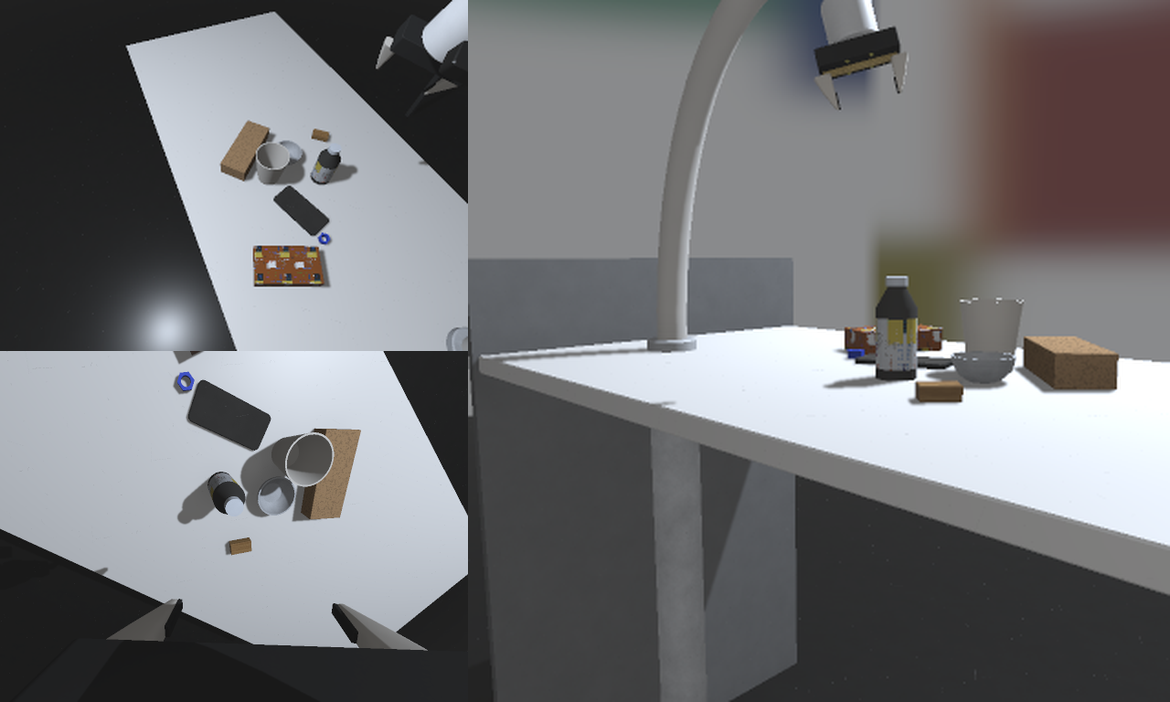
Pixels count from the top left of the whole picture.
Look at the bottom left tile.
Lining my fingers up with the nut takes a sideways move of 0.100 m left.
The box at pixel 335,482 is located 0.441 m from the end effector's fingertips.
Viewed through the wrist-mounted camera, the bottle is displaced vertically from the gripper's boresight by 0.042 m up.
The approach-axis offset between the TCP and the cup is 0.384 m.
